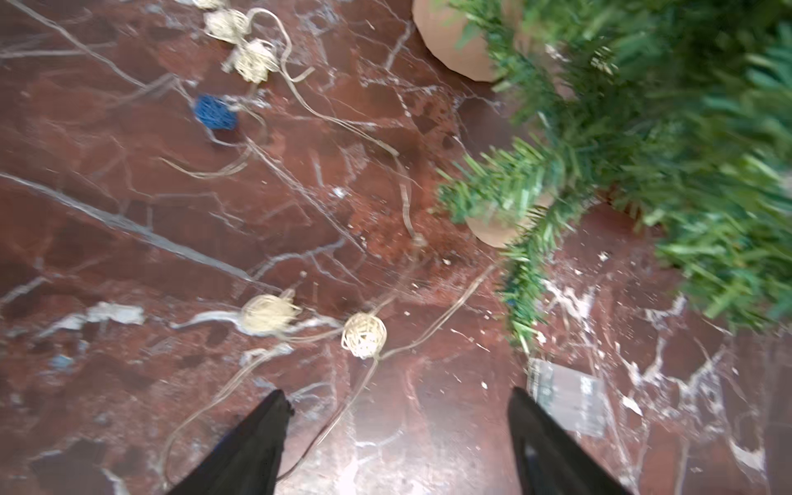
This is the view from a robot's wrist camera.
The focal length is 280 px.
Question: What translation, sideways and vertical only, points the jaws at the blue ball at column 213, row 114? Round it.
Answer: Left 15 centimetres / up 8 centimetres

